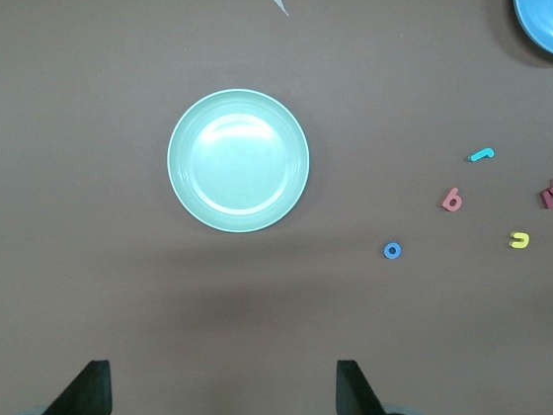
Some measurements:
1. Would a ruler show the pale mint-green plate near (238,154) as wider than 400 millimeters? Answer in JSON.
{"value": false}
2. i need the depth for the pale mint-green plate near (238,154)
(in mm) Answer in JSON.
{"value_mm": 544}
